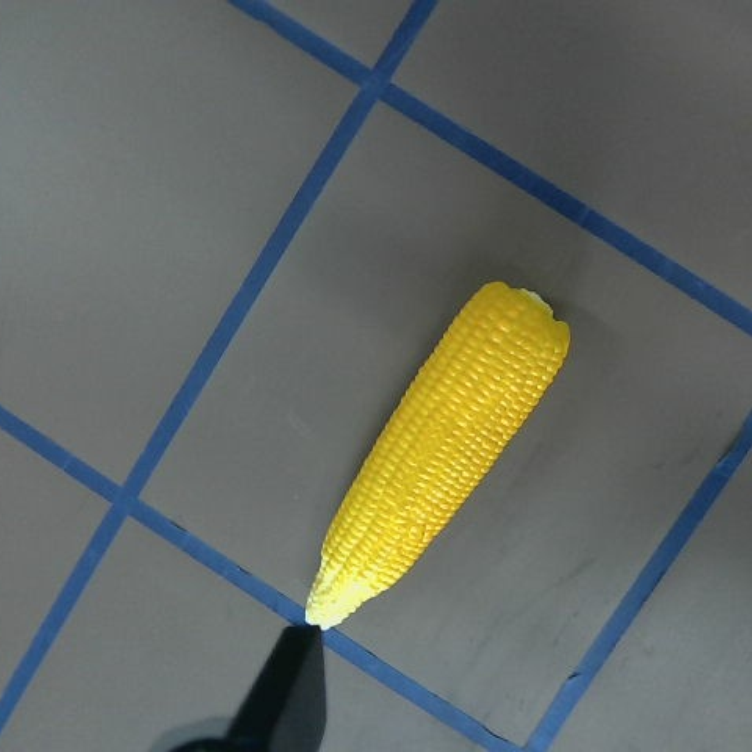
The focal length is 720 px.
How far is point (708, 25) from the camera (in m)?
0.332
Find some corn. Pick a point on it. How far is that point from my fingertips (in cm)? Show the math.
Where the fingertips would meet: pixel (538, 638), depth ≈ 16.0 cm
Corn: pixel (497, 359), depth ≈ 30.4 cm
Ahead = object depth - fingertip depth = 30.4 - 16.0 = 14.4 cm
Right of the fingertips ≈ -0.7 cm
Down from the fingertips ≈ -6.5 cm
Distance = sqrt(ahead^2 + right^2 + down^2) = sqrt(14.4^2 + (-0.7)^2 + (-6.5)^2) = 15.8 cm
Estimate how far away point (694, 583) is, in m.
0.348
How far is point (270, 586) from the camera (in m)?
0.362
